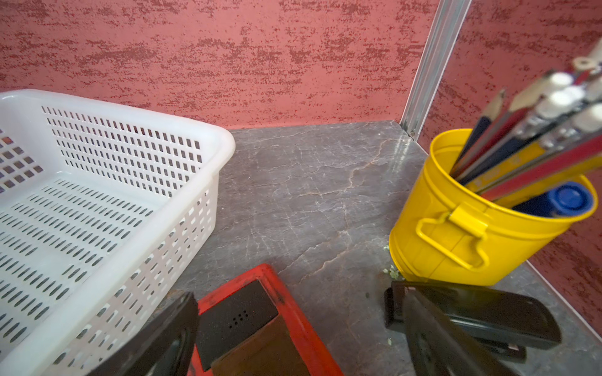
How far in front of the end effector tip, along its axis, is the black stapler at 488,312? (in m)

Ignoring sideways offset, the black stapler at 488,312 is ahead of the fingertips along the approach axis by 0.033 m.

The basket at 208,182: how far in front of the fingers, along the direction the hand points? (in m)

Along where the gripper points, the separation between its tips and the basket at 208,182 is 0.084 m.

For the next grasp on the basket at 208,182, shift left or shift right?

Aligning the TCP with the basket at 208,182 requires a shift to the left.

How big is the sideways gap from the hand to the red multimeter at 286,305, and which way? (in m)

The side offset from the fingertips to the red multimeter at 286,305 works out to 0.009 m left.

Along the gripper's forward direction, how far do the fingertips have left to the red multimeter at 286,305? (in m)

The gripper's remaining advance to be level with the red multimeter at 286,305 is 0.044 m.

